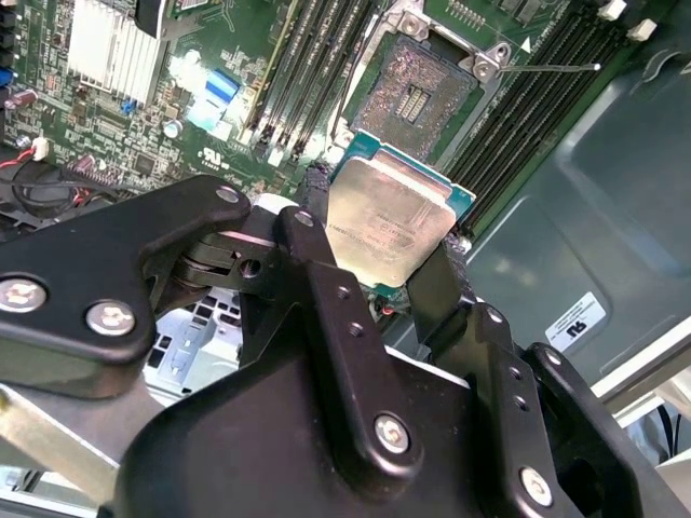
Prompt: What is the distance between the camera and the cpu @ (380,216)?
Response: 142 millimetres

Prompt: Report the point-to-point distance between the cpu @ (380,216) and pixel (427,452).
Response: 84 millimetres

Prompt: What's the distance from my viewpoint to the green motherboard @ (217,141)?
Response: 265 millimetres

